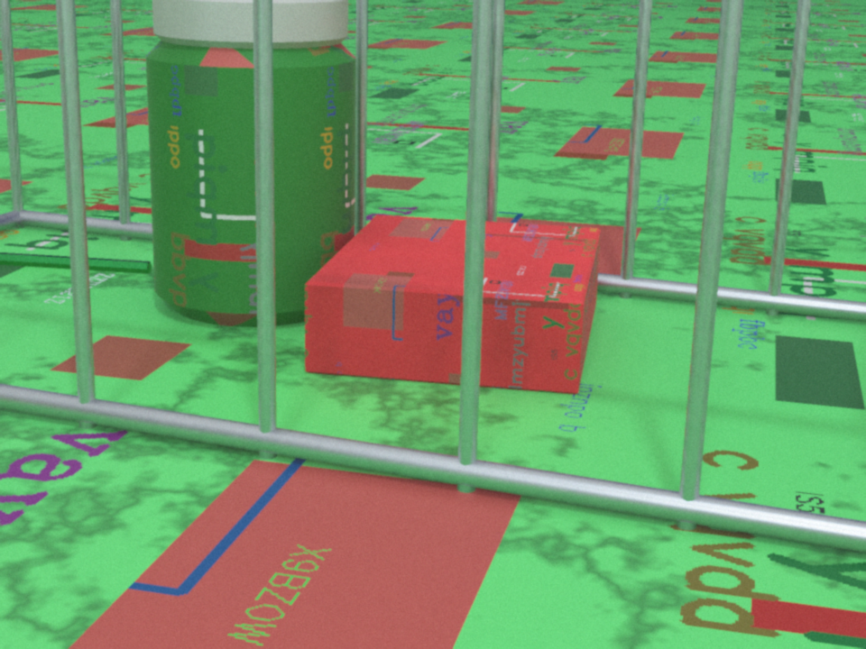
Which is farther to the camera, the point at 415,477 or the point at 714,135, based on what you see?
the point at 415,477

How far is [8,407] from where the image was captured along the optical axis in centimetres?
33.0

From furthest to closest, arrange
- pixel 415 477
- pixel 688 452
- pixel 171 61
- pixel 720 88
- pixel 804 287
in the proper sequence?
pixel 804 287 > pixel 171 61 > pixel 415 477 > pixel 688 452 > pixel 720 88

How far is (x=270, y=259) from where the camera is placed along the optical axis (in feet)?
0.969

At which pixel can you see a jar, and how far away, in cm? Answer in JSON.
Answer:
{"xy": [222, 153], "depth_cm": 38.7}

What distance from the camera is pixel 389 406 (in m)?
0.345

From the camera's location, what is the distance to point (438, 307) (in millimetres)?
356

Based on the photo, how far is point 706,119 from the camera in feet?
2.885

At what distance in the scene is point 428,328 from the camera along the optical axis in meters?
0.358

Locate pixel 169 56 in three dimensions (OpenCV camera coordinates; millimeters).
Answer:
(-77, -79, 389)

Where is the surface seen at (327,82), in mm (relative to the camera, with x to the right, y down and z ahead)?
(-31, -72, 392)

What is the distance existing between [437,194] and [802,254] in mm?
175

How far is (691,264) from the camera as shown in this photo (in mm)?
498

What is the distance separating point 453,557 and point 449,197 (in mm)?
360

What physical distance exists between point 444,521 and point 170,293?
162 millimetres

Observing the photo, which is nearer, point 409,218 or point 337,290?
point 337,290

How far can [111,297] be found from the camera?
436mm

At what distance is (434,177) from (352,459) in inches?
14.63
